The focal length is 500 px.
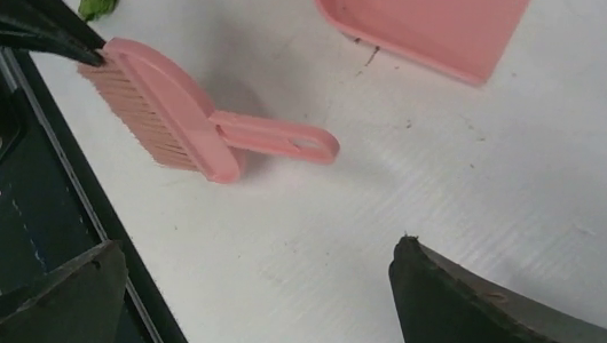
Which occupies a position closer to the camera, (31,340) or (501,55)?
(31,340)

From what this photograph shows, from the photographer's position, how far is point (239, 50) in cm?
38.5

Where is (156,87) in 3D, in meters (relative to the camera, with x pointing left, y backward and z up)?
(0.086, -0.284, 0.049)

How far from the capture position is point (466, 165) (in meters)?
0.288

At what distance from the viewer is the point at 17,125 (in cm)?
50.3

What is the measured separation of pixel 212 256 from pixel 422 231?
0.496 feet

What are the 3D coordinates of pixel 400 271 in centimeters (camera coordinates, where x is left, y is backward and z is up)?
(-2.7, -14.1, -2.8)

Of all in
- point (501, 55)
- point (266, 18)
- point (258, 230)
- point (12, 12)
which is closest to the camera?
point (12, 12)

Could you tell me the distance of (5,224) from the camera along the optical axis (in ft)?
1.578

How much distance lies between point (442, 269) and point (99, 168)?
1.252ft

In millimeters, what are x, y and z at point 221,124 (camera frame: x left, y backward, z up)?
(48, -283, 27)

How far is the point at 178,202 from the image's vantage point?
0.380 metres

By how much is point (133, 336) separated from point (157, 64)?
223 millimetres

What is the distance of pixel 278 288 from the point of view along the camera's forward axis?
0.325 meters

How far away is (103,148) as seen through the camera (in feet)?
1.424

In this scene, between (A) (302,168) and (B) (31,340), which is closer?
(B) (31,340)

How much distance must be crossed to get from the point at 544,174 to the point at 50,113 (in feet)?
1.480

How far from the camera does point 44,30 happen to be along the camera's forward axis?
0.256 meters

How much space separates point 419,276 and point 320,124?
222 mm

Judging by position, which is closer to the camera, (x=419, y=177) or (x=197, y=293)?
(x=419, y=177)

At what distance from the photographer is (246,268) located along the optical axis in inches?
13.35

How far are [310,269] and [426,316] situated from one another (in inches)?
7.92

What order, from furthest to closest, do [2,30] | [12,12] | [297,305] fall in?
1. [297,305]
2. [2,30]
3. [12,12]
